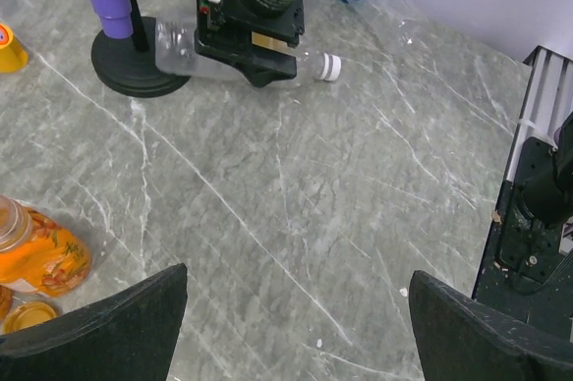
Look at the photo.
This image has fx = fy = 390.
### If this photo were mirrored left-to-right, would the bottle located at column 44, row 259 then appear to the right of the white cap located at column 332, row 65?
yes

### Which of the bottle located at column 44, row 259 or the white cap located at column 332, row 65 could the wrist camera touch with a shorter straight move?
the bottle

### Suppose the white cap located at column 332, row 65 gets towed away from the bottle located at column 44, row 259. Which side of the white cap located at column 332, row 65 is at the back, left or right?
left

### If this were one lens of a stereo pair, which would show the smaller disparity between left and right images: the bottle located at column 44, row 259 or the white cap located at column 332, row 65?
the white cap

